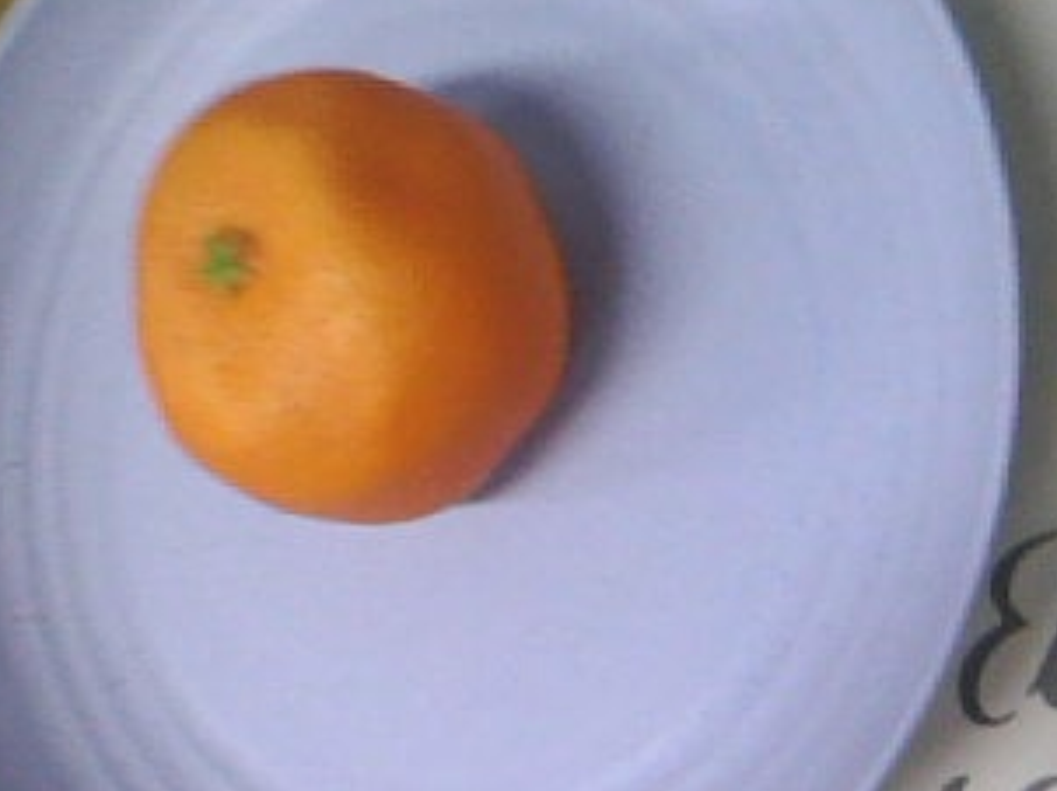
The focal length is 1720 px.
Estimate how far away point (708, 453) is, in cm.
29.2
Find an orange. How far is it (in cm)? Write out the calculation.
Position in the image: (351, 278)
Opposite edges: (353, 71), (353, 519)
Apparent size = 519 - 71 = 448 px
Physical size ≈ 6.8 cm
Distance from the camera = focal length * physical size / apparent size = 1720 * 6.8 / 448 = 26.1 cm
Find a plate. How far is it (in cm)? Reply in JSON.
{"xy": [428, 785], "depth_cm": 31.2}
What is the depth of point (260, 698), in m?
0.332
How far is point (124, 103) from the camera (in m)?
0.341
